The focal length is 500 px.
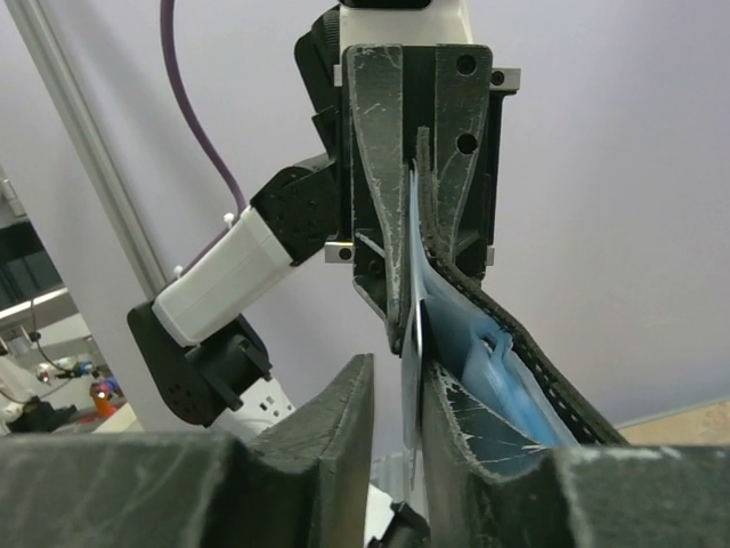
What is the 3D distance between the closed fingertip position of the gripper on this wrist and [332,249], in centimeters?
9.8

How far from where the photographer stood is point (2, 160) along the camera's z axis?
85.7cm

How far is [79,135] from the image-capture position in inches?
25.77

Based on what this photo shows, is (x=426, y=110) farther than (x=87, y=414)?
No

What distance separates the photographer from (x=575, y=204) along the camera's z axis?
26.29 inches

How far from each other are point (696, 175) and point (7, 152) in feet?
3.472

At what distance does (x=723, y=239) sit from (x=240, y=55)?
709 millimetres

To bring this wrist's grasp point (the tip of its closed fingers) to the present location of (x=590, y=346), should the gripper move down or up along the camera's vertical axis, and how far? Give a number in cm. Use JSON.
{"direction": "down", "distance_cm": 8.3}

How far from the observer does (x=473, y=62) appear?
0.192m

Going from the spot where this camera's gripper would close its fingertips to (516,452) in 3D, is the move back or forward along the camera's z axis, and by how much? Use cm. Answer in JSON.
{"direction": "back", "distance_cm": 7.4}

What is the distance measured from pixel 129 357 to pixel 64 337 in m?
0.298

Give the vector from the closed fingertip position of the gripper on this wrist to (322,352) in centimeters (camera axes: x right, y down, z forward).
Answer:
(-7.3, 9.1, 61.4)

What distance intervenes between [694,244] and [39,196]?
1.041 metres

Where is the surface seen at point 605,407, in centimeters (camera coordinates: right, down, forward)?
(38.7, 21.4, 76.3)

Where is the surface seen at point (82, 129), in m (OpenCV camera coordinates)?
(-0.356, -0.183, 0.655)

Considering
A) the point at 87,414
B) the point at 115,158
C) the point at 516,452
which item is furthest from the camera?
the point at 87,414

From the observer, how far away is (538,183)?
66.2 cm

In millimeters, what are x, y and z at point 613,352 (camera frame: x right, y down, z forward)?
(384, 121, 733)

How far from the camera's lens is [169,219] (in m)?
0.712

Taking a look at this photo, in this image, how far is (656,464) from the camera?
0.101 feet

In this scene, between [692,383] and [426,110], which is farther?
[692,383]

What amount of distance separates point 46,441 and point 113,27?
741mm

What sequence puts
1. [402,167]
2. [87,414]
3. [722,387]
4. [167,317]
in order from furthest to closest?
[87,414] → [722,387] → [167,317] → [402,167]

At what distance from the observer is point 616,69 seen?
611mm

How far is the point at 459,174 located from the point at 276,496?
0.155 meters

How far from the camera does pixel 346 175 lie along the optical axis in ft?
0.757

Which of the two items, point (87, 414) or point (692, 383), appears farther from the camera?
point (87, 414)
